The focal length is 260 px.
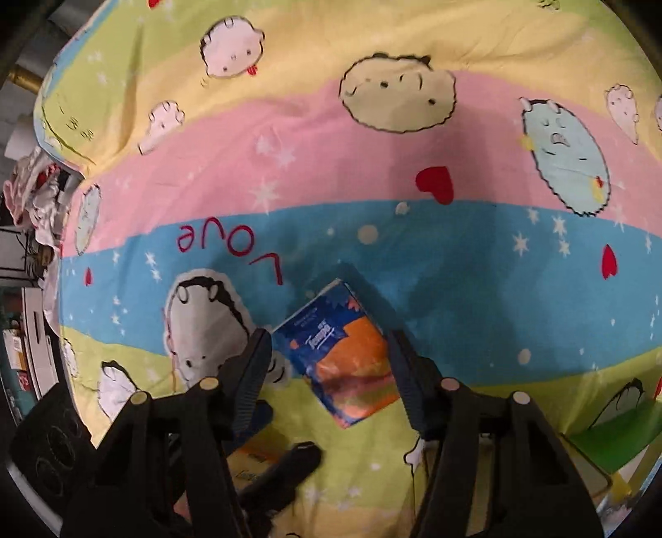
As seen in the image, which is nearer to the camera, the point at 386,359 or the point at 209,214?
the point at 386,359

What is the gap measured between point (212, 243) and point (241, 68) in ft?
0.555

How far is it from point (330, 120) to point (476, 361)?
0.602 ft

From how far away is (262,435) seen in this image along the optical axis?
0.508 feet

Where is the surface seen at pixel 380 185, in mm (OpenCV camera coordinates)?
(29, -52, 147)

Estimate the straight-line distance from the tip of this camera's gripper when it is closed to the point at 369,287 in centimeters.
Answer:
3.7

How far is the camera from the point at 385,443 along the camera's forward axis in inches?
5.42

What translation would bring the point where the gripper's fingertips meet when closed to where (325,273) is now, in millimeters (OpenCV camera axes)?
(-6, -35, 22)

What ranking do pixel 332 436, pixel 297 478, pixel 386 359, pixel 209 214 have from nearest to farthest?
pixel 297 478
pixel 386 359
pixel 332 436
pixel 209 214

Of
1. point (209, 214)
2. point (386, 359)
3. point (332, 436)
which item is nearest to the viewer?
point (386, 359)

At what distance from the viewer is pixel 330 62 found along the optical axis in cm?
15.4

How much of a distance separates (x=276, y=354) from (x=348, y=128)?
157 mm

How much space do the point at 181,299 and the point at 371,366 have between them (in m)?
0.152

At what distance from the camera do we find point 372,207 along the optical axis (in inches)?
5.78

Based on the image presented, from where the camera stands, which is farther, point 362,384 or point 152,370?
point 152,370

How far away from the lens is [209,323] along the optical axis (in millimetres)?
166

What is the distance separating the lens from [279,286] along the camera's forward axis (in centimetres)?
15.6

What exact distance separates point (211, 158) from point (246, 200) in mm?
61

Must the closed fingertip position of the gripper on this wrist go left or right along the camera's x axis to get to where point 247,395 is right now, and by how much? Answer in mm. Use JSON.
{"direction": "left", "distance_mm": 31}

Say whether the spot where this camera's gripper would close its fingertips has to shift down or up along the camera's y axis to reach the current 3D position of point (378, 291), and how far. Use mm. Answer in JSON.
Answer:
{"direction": "up", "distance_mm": 25}

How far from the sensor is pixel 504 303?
4.97 inches

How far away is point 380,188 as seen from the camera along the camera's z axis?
0.147 m

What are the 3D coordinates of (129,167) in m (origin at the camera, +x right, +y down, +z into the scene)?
(-0.247, -0.124, 0.214)

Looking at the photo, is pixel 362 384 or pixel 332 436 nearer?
pixel 362 384

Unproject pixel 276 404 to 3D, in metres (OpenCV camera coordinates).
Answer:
(-0.039, 0.092, 0.154)

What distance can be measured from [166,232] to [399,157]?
19.0cm

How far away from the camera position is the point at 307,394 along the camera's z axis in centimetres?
15.1
